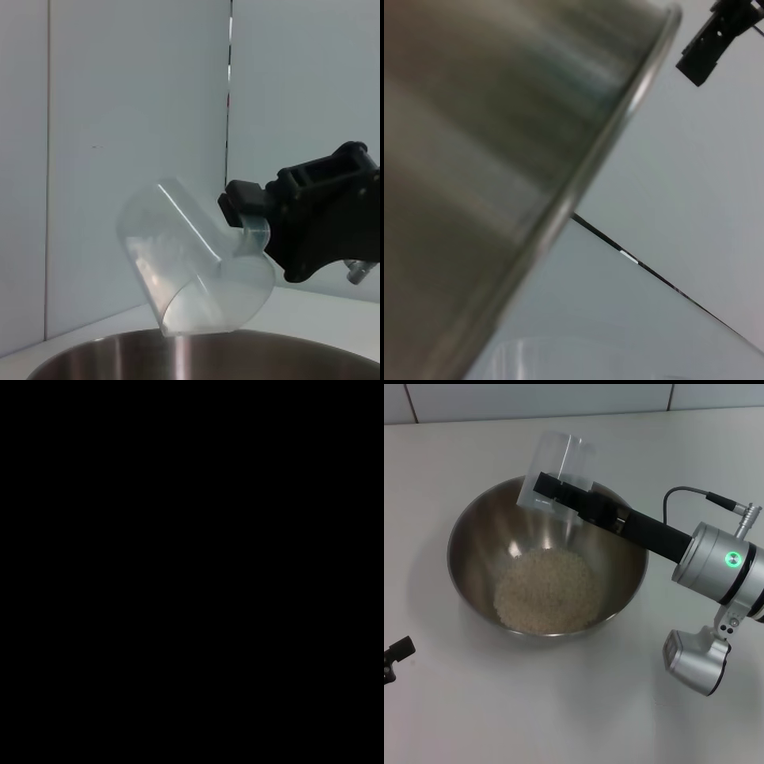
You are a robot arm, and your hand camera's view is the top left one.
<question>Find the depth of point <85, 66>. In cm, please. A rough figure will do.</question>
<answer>It's about 72 centimeters away.</answer>
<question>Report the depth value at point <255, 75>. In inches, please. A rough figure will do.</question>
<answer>The depth is 39 inches.</answer>
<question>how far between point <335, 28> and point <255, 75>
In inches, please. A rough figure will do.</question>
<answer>5 inches</answer>
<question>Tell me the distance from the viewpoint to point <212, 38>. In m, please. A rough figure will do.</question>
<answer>Depth: 0.96 meters.</answer>
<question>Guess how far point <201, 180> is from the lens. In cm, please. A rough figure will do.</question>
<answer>Approximately 96 centimeters.</answer>
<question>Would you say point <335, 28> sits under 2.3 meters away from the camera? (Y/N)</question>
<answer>Y.</answer>
